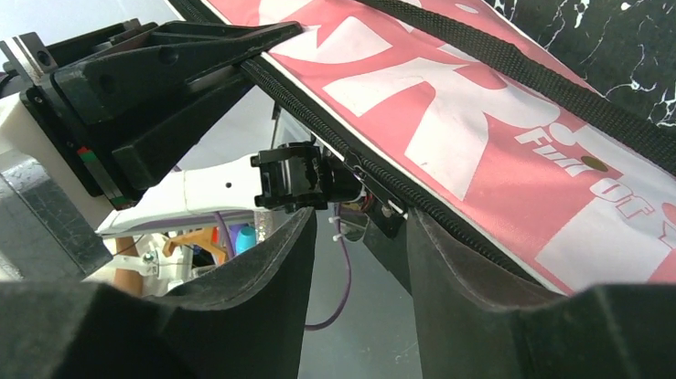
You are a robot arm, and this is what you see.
Should the camera pan left to bring the bag located at (452, 114) to the centre of the shot?
Answer:
no
Where should a text box go to avoid covering the bag located at (452, 114), right or left?
Answer:
left
